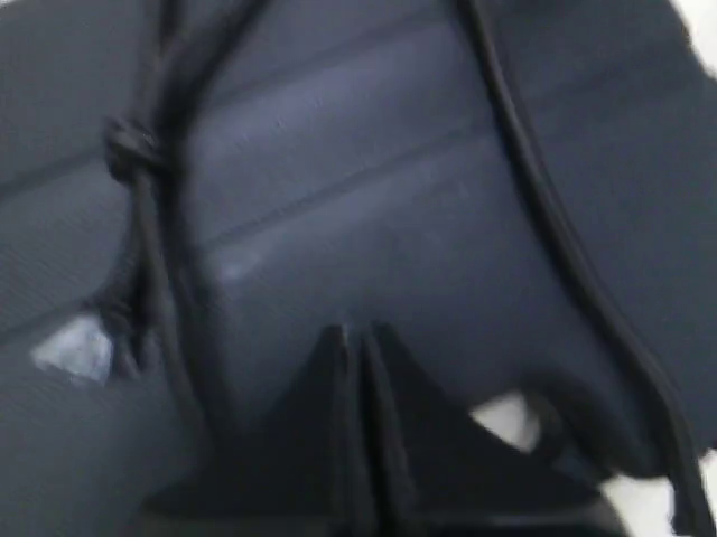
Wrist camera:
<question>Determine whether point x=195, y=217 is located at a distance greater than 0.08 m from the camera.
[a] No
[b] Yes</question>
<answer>b</answer>
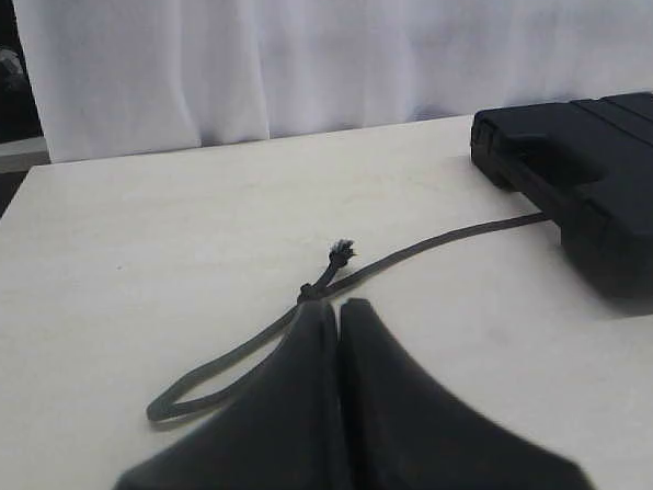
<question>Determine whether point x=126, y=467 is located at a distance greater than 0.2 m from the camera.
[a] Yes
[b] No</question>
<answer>a</answer>
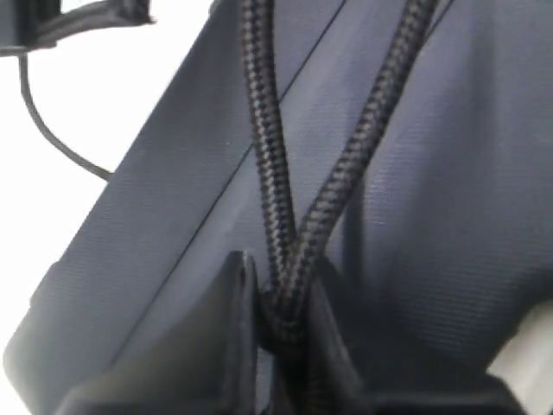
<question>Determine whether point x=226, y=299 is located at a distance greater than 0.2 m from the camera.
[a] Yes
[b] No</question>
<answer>b</answer>
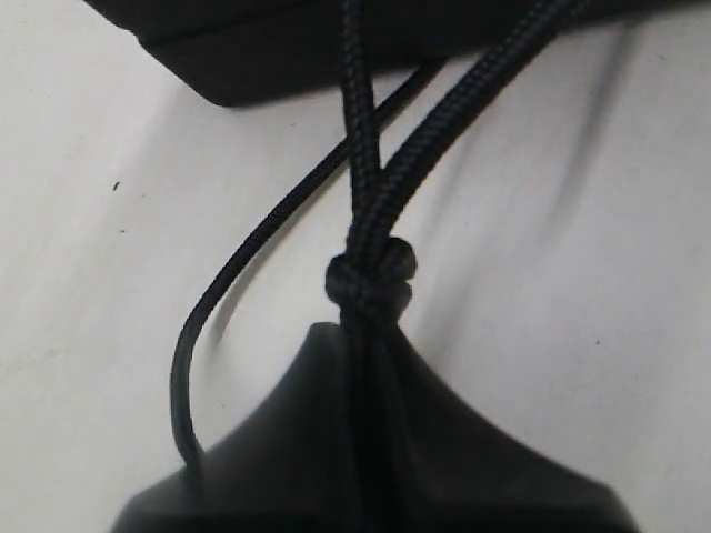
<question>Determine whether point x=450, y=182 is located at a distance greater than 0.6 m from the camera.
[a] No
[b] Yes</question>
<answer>a</answer>
